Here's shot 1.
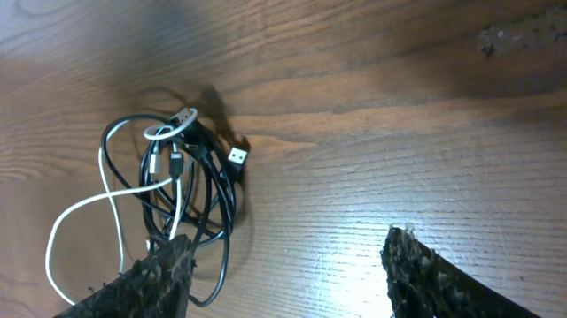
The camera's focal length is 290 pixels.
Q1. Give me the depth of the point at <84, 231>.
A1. The image puts the point at <84, 231> at a depth of 38.4 cm.

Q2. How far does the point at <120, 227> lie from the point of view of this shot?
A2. The point at <120, 227> sits 33.7 cm from the camera.

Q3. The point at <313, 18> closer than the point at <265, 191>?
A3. yes

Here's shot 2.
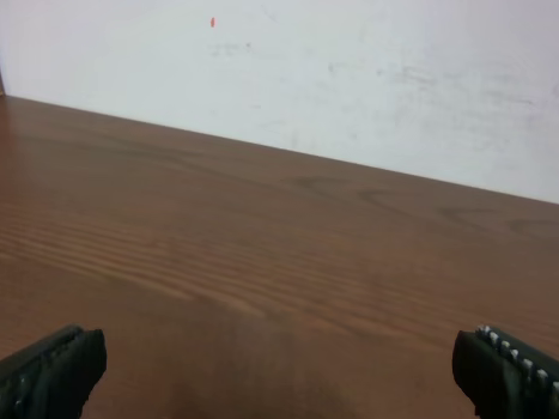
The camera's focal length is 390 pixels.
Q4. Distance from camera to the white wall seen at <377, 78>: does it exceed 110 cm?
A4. no

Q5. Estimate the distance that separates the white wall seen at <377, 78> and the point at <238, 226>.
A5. Measured in 3D, the distance from the white wall seen at <377, 78> to the point at <238, 226> is 30.2 cm.

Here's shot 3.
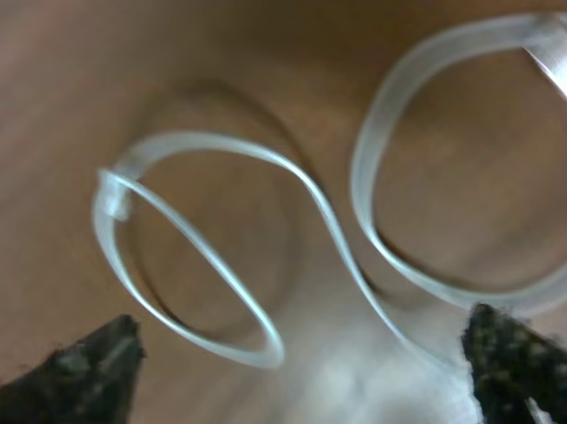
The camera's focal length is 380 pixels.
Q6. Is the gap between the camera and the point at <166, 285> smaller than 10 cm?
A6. no

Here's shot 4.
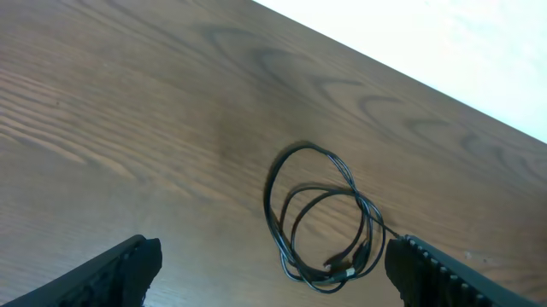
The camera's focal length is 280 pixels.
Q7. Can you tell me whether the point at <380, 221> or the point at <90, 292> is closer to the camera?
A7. The nearer to the camera, of the point at <380, 221> and the point at <90, 292>, is the point at <90, 292>.

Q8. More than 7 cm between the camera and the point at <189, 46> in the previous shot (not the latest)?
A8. yes

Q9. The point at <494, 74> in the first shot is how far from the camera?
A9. In camera coordinates, the point at <494, 74> in the first shot has a depth of 14.6 cm.

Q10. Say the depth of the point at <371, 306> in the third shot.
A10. The point at <371, 306> in the third shot has a depth from the camera of 16.6 cm.

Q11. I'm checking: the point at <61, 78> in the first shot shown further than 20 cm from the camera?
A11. yes

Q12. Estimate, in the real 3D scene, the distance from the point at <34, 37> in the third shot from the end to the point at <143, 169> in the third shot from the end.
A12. The direct distance between the point at <34, 37> in the third shot from the end and the point at <143, 169> in the third shot from the end works out to 30.7 cm.

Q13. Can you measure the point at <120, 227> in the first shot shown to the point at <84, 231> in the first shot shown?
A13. The segment joining the point at <120, 227> in the first shot shown and the point at <84, 231> in the first shot shown has a length of 9.0 cm.

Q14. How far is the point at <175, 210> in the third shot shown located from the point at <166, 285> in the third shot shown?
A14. The distance separating the point at <175, 210> in the third shot shown and the point at <166, 285> in the third shot shown is roughly 3.9 cm.

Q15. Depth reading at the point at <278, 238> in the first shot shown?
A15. Relative to the camera, the point at <278, 238> in the first shot shown sits at a depth of 22.5 cm.

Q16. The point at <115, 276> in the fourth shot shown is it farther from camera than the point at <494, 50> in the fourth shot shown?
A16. no

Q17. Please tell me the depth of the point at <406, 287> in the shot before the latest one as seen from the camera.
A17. The point at <406, 287> in the shot before the latest one is at a depth of 16.1 cm.

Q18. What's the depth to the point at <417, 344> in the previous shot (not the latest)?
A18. The distance between the lens and the point at <417, 344> in the previous shot (not the latest) is 16.5 cm.

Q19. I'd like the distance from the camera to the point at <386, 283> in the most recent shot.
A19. Along the camera's viewing axis, the point at <386, 283> in the most recent shot is 42.9 cm out.

